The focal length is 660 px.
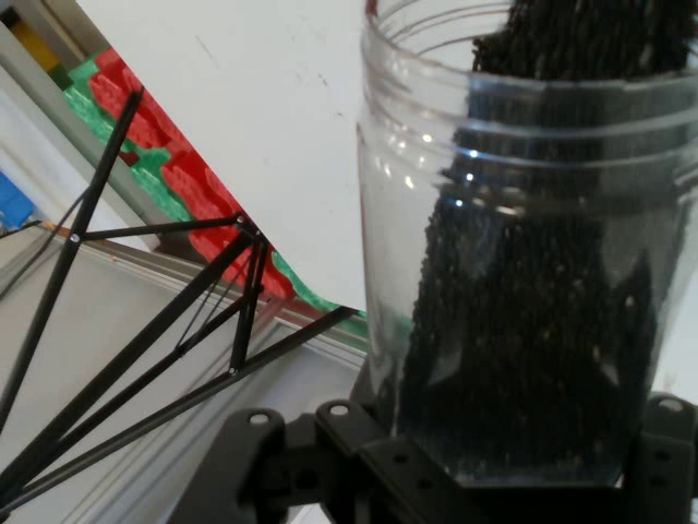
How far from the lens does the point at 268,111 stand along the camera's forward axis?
0.494m

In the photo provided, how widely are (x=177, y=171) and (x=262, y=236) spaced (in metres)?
0.184

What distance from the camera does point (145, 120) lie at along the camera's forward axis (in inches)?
34.28

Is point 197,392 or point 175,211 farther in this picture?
point 175,211

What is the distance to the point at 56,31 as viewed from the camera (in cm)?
227.9

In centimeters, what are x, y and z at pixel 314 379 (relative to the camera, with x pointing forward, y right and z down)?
(101.6, -5.4, 18.1)

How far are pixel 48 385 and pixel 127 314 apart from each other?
0.791ft

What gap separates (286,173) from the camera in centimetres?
55.7

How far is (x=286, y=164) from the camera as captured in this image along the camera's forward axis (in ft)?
1.784

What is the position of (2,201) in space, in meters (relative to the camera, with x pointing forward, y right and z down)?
(1.925, -1.002, -0.175)

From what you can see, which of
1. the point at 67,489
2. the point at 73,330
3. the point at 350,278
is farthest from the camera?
the point at 73,330

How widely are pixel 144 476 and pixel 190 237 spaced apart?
1.351ft

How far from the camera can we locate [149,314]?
1.630 m

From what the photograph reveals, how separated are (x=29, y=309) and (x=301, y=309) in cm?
124.7

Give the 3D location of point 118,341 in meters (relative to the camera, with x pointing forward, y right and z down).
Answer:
(1.603, -0.558, 0.192)

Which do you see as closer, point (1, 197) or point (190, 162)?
point (190, 162)

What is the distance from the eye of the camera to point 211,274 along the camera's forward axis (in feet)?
2.793

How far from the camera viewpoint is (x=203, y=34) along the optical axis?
47.0 cm

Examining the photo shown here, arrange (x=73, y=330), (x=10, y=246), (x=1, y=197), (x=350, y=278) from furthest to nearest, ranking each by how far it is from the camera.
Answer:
1. (x=10, y=246)
2. (x=1, y=197)
3. (x=73, y=330)
4. (x=350, y=278)

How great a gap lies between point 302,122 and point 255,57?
2.17 inches

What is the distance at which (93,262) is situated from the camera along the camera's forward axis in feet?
6.496

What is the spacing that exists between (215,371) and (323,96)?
0.736 m

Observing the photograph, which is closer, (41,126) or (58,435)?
(58,435)
